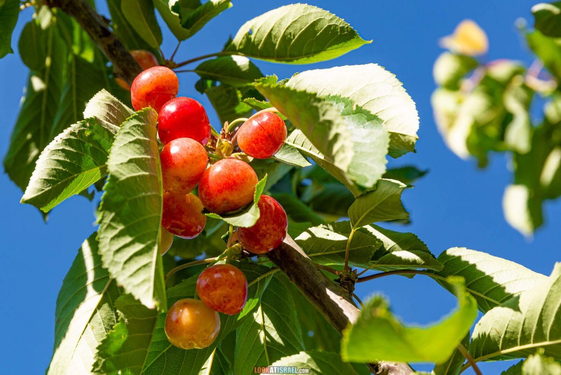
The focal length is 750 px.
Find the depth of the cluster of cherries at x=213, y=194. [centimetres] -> 28.4 centimetres
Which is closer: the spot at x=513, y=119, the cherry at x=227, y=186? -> The spot at x=513, y=119
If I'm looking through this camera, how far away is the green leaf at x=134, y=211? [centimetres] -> 26.4 centimetres
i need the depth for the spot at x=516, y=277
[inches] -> 12.9 inches
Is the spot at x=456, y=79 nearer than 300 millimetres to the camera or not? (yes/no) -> Yes
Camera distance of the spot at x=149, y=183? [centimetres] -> 27.3 centimetres
